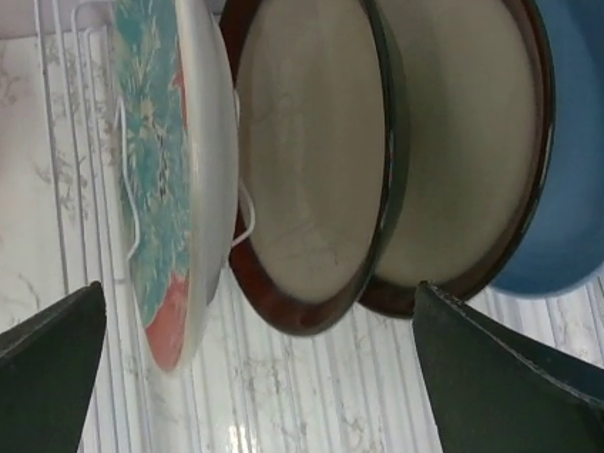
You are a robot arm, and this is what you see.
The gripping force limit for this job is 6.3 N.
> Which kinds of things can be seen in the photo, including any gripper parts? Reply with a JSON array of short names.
["plates", "white wire rack", "gripper fingers"]
> Can you tell how far the light blue plate @ (601, 121) is from the camera in meters? Leave out the unit.
0.274
> Check: the point at (564, 222) nearer than 0.5 m to camera? True or false?
True
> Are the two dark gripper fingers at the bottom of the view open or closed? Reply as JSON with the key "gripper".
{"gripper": "open"}
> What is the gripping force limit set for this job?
The gripping force limit is 6.3 N.
> How far back from the lens is the point at (504, 439) in meters? Leave out the unit.
0.095
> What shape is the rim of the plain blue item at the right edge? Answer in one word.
Round
